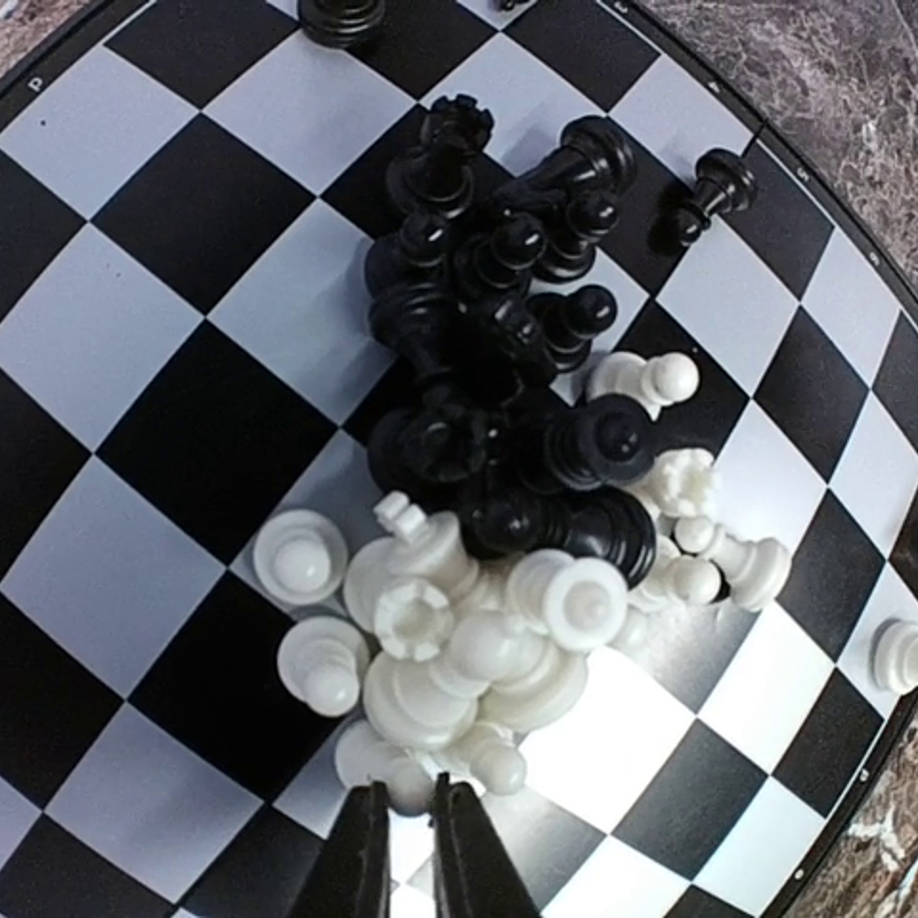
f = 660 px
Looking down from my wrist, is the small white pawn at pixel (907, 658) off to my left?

No.

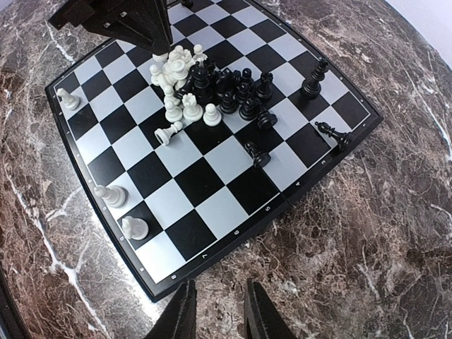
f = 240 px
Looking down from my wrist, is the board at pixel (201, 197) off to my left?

Yes.

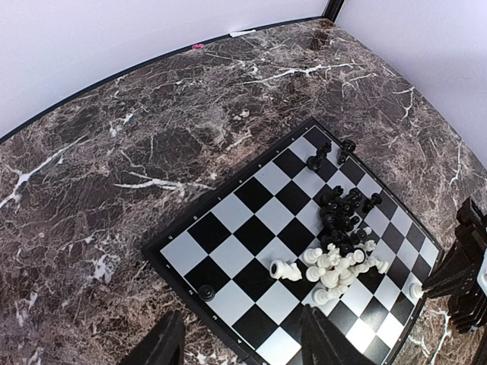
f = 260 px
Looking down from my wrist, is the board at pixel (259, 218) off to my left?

No.

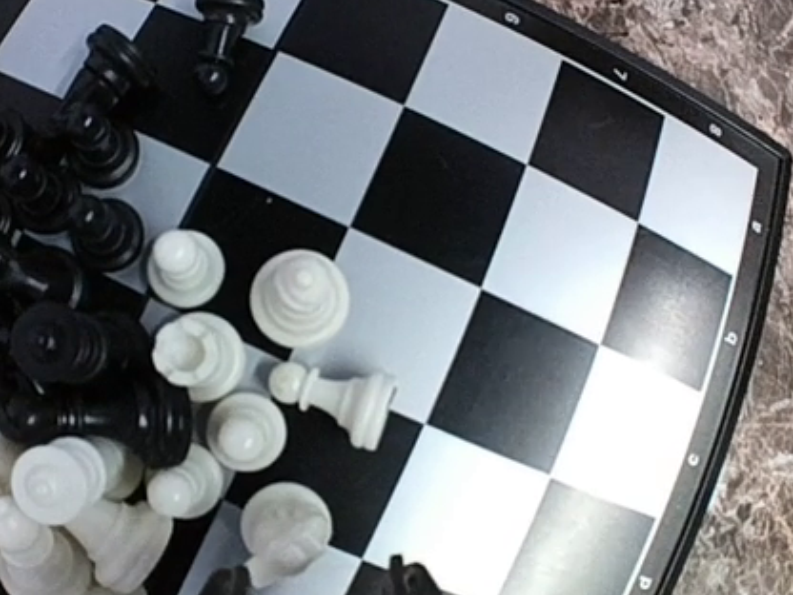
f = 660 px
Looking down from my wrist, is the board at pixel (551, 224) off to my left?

No.

